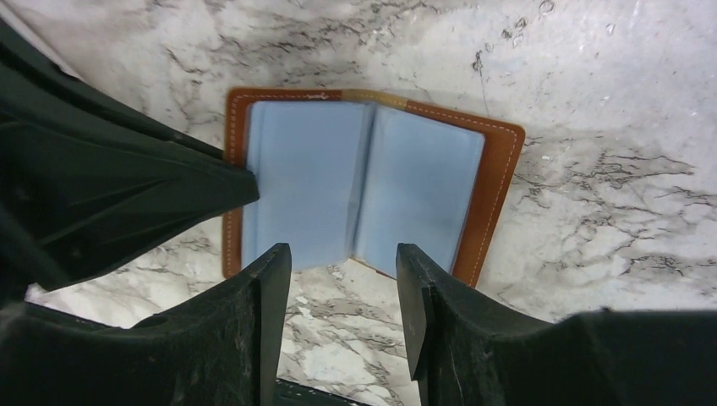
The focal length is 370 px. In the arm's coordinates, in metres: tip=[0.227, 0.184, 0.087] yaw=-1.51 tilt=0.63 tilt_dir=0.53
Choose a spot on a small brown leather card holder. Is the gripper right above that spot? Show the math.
Small brown leather card holder: pixel (504, 134)
Going straight down, the gripper lands at: (380, 206)
Error right in the image: about 0.061 m
Error up in the image: about 0.040 m
Image right, in the arm's axes = (cos(yaw), sin(yaw)) = (cos(-1.51), sin(-1.51)) = (0.061, -0.998)
Image up, in the arm's axes = (-sin(yaw), cos(yaw)) = (0.998, 0.061)
Move = error right * image right + error up * image up = 0.061 * (0.061, -0.998) + 0.040 * (0.998, 0.061) = (0.044, -0.058) m
Goal = tip + move = (0.227, 0.184) + (0.044, -0.058) = (0.271, 0.126) m
Length of the move = sqrt(0.044^2 + (-0.058)^2) = 0.073 m
Lined up (within 0.02 m)? 0.073 >= 0.02, so no
